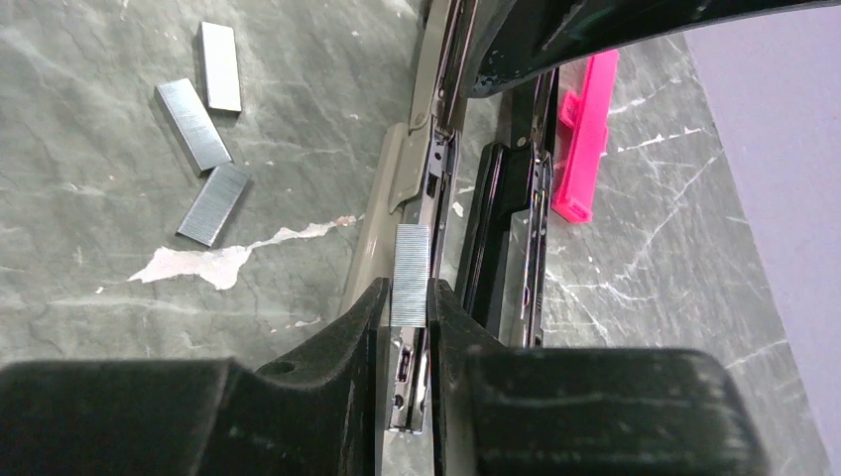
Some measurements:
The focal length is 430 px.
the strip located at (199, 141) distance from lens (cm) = 15.7
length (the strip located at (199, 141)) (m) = 0.034
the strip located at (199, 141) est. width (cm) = 1.3
